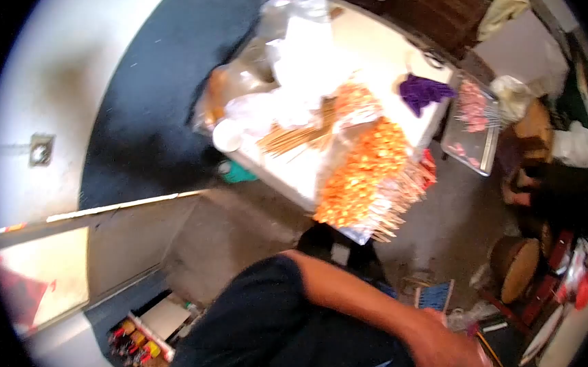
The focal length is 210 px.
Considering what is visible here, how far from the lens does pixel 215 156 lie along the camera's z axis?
42.03 inches

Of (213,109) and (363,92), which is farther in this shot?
(213,109)

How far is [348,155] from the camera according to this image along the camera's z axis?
26.44 inches

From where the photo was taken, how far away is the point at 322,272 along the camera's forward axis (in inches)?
10.22

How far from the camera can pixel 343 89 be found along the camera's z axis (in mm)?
626

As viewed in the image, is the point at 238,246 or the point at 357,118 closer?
the point at 357,118

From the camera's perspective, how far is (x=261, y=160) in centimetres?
75.5

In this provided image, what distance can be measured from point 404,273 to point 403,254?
135mm

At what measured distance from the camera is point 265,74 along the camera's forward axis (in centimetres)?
63.7

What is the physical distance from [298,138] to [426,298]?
3.462 feet

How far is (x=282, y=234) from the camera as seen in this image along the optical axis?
4.365 ft

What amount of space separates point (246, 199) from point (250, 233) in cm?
23.5

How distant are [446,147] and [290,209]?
932 millimetres

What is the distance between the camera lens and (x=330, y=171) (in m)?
0.700

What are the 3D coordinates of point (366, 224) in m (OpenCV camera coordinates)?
(0.250, 0.141, 0.686)

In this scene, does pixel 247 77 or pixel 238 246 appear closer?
pixel 247 77

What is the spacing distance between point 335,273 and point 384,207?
479mm

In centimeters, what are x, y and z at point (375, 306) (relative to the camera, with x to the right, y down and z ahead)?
(9.3, 14.2, 19.9)

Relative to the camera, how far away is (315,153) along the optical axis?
2.271ft

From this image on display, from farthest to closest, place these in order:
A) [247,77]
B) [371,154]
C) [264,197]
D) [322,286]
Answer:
[264,197]
[247,77]
[371,154]
[322,286]

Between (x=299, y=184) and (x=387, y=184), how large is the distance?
301 millimetres

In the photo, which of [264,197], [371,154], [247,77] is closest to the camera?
[371,154]

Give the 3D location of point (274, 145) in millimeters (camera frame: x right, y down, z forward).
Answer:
(-70, -133, 737)
